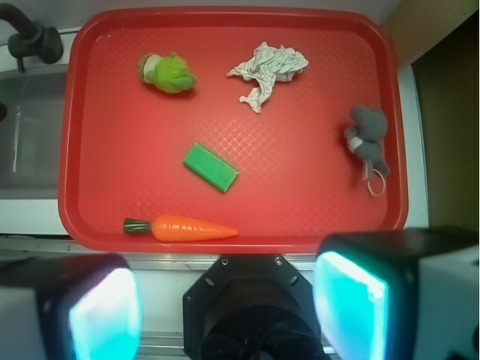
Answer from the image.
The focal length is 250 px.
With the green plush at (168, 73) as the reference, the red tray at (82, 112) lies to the left in the picture.
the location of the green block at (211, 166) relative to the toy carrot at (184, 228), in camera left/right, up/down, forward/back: 3.1 cm to the right, 6.9 cm up and 0.8 cm forward
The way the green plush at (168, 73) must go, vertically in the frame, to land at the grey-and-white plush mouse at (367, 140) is down.
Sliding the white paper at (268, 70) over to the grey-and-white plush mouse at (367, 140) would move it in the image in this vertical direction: down.
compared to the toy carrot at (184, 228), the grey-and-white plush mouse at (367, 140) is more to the right in this shot.
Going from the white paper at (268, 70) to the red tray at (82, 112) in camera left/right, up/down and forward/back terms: 22.8 cm to the left, 4.3 cm down and 1.7 cm forward.
